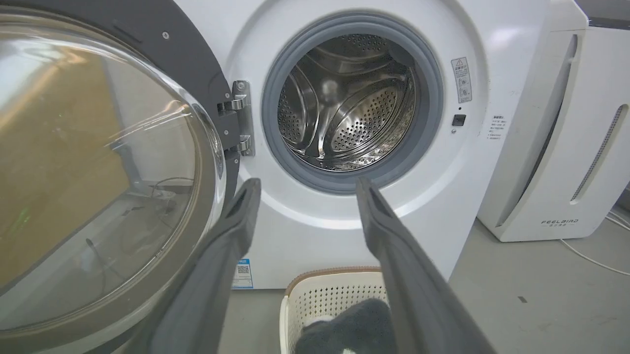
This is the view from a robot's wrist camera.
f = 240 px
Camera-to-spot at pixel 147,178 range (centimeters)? 28.9 centimetres
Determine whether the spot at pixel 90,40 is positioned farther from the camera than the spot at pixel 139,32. no
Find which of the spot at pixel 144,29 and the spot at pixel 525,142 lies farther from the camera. the spot at pixel 525,142
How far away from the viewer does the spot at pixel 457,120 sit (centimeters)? 45.3 centimetres
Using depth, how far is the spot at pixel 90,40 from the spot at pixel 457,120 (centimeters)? 53.6 centimetres
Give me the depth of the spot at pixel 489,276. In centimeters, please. 70.4 centimetres
